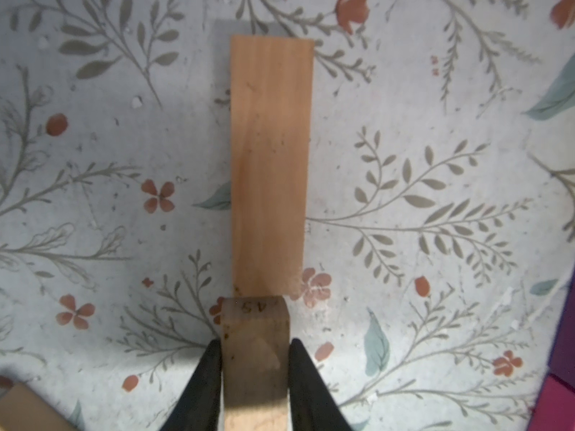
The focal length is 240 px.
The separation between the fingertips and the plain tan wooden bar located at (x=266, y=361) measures 0.7 inches.
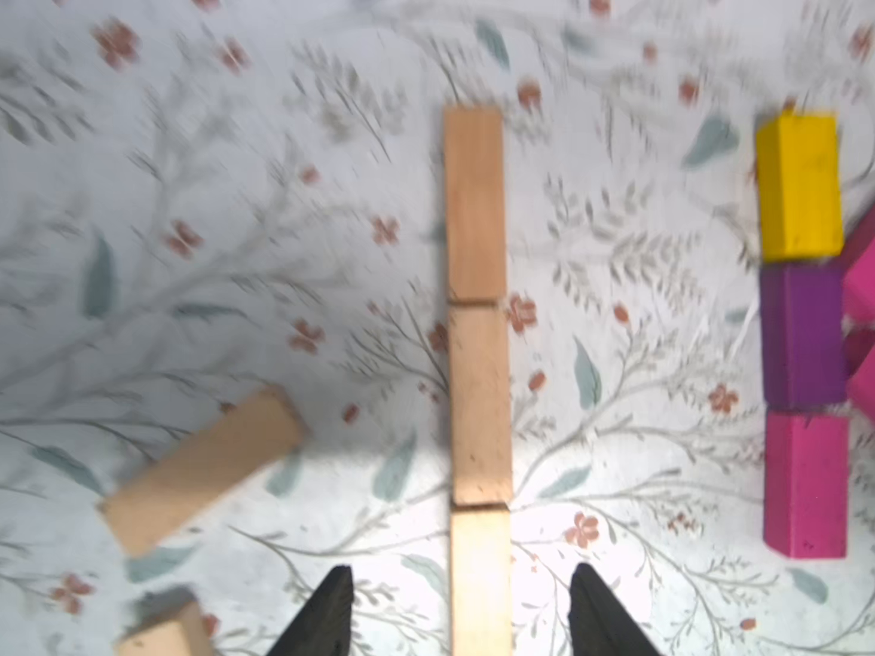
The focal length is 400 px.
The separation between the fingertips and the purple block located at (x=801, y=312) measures 7.3 inches.
